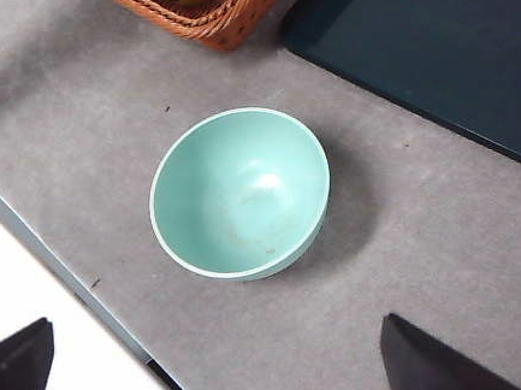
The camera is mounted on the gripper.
Input: What's the along-axis gap between the gripper tips and the dark tray at pixel (461,30), in cm? Answer in a sentence.
Output: Measured along the approach axis, the fingertips are short of the dark tray at pixel (461,30) by 31.3 centimeters.
Input: Horizontally speaking, is the dark tray at pixel (461,30) right of the tool tip? (yes/no)
Output: Yes.
